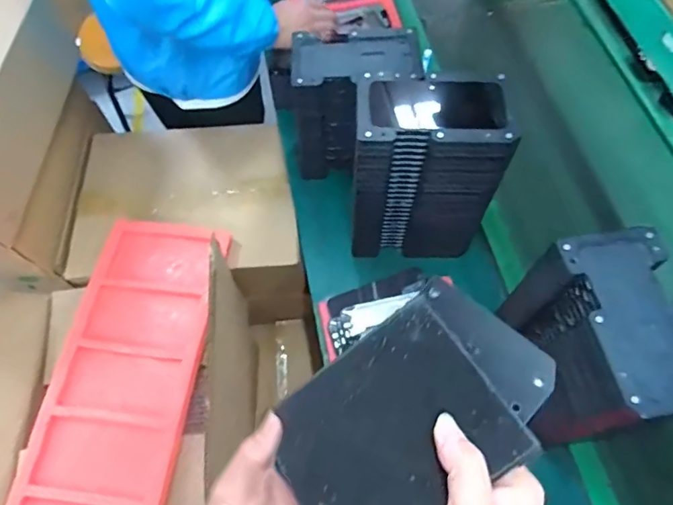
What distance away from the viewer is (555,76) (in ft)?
3.439

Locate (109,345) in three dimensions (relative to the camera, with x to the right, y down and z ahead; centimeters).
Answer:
(-35.4, 14.5, 76.3)

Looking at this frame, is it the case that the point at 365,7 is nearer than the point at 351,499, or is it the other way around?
the point at 351,499

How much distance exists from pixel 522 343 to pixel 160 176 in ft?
2.644

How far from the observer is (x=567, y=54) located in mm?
1033

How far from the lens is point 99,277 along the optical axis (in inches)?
32.27

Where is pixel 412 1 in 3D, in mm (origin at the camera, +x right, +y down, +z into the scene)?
(178, -591, 1154)

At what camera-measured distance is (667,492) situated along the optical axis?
649 mm

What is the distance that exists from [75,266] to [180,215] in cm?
20.2

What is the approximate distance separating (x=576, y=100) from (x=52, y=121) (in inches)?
40.19

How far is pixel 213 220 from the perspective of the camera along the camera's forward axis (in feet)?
3.057

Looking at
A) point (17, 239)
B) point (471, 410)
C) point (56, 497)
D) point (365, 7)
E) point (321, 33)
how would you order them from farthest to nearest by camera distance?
point (365, 7) → point (321, 33) → point (17, 239) → point (56, 497) → point (471, 410)

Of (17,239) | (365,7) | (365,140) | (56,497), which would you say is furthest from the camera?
(365,7)

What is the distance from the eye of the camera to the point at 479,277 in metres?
0.775

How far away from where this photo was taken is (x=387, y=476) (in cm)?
32.0

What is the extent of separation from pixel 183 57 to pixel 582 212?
0.718 meters

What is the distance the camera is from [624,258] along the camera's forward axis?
516 mm

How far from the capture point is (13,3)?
0.769 meters

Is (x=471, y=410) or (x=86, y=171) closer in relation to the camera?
(x=471, y=410)

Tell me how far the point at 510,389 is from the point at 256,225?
696 millimetres

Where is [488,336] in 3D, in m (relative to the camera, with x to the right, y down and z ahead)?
(0.107, 0.059, 0.345)

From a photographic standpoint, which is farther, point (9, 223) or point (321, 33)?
point (321, 33)

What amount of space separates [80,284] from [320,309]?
44.3cm
